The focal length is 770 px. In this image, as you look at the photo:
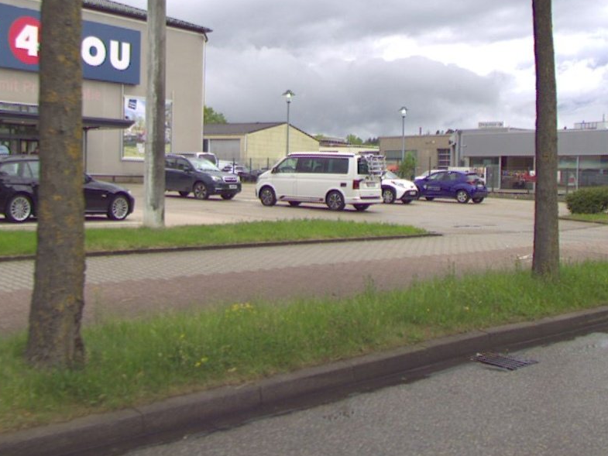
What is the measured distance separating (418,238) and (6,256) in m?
8.92

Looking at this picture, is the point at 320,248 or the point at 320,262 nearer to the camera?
the point at 320,262

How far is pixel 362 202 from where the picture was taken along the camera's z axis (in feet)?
87.4

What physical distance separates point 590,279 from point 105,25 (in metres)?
39.6

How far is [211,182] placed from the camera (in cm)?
3011

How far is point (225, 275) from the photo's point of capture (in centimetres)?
1043

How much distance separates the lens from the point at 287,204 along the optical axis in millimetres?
28256

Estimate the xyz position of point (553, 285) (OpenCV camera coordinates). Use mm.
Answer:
(3056, 667, 9761)

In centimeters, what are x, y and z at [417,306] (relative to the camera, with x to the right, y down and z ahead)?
(111, 75, 776)

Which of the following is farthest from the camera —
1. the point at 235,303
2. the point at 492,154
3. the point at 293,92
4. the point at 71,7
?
the point at 492,154

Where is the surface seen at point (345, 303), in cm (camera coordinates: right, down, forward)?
(39, 70, 752)

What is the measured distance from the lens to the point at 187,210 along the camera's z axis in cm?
2288

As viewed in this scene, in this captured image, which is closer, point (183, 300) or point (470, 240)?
point (183, 300)

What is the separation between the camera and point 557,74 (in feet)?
33.0

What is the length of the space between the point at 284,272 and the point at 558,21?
4883mm

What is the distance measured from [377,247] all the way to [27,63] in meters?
32.1

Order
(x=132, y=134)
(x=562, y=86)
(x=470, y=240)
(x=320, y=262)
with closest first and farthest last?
(x=562, y=86) → (x=320, y=262) → (x=470, y=240) → (x=132, y=134)

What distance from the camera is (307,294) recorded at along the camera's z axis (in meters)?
9.07

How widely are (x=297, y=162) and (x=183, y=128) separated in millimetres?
24593

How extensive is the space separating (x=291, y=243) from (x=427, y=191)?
23.5 meters

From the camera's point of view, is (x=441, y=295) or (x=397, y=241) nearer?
(x=441, y=295)

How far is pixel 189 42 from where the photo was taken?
165 ft

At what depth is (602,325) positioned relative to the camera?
9.16m
